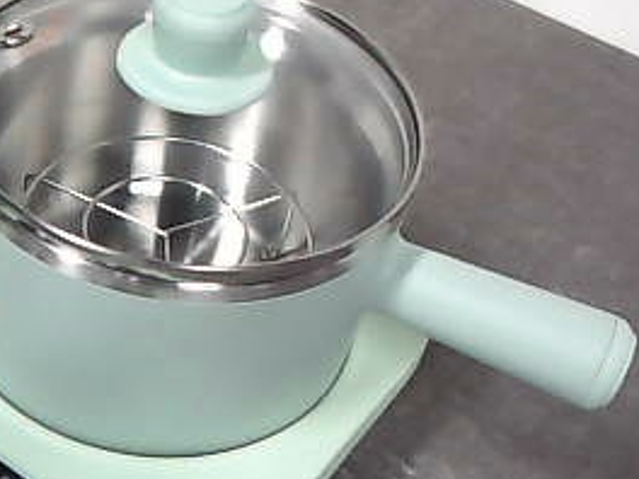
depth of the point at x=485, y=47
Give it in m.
roughly 0.694 m
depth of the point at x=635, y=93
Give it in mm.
roughly 690 mm
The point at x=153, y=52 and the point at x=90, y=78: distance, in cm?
roughly 6.2 cm
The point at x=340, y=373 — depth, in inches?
roughly 15.9 in
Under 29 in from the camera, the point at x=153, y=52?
yes
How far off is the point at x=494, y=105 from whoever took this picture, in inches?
roughly 25.7 in
